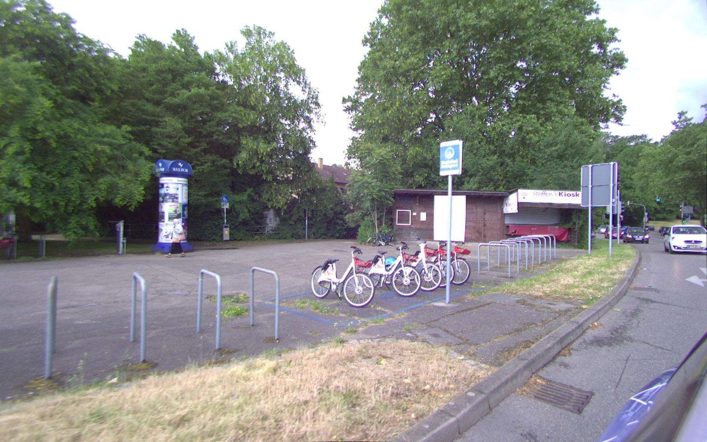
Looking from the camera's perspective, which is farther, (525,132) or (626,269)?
(525,132)

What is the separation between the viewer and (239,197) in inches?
876

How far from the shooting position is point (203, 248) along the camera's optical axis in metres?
19.4

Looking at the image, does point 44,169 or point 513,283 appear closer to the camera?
point 513,283

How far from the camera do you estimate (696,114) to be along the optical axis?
49.4 m

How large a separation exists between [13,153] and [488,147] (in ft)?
73.6

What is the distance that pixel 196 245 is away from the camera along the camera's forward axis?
20962mm

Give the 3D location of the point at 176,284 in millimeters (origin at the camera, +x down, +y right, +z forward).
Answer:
(1564, -4107, 8717)

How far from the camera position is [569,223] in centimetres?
1906

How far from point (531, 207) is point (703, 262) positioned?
287 inches

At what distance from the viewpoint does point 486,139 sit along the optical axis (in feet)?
75.6

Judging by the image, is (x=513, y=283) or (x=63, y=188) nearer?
(x=513, y=283)

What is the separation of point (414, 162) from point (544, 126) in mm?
8549

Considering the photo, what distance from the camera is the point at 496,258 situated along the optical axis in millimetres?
13648

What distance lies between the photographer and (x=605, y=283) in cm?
820

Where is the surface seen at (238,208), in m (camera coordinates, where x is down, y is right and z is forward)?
(-0.48, -6.77, 22.47)

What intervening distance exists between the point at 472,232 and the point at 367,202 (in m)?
6.14

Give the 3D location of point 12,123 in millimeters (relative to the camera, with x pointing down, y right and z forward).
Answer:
(-3178, -11964, 13008)

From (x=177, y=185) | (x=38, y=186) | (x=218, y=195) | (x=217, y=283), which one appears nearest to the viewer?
(x=217, y=283)

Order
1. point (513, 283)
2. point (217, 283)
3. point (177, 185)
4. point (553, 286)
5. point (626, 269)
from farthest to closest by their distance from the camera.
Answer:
point (177, 185)
point (626, 269)
point (217, 283)
point (513, 283)
point (553, 286)

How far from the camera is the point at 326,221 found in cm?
2832

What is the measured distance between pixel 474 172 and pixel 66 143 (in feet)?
63.9

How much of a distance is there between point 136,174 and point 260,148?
254 inches
